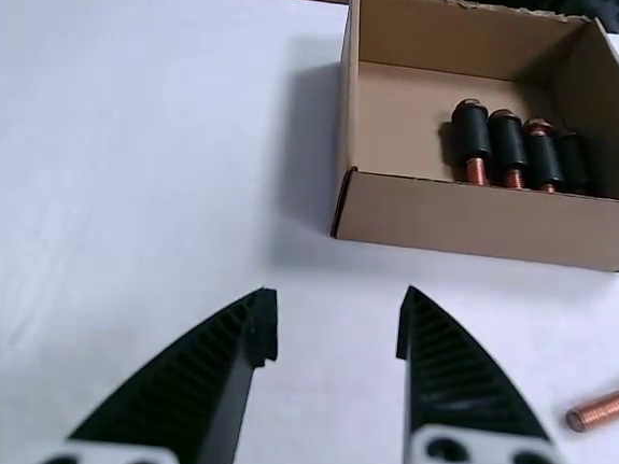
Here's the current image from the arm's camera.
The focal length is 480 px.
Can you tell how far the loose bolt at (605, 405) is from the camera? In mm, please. 208 millimeters.
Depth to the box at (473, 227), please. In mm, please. 236 millimeters.
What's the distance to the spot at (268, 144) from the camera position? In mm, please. 290 millimeters.
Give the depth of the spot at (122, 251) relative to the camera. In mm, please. 233 millimeters.
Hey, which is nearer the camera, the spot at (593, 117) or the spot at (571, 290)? The spot at (571, 290).
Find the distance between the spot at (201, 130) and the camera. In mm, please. 292 millimeters.
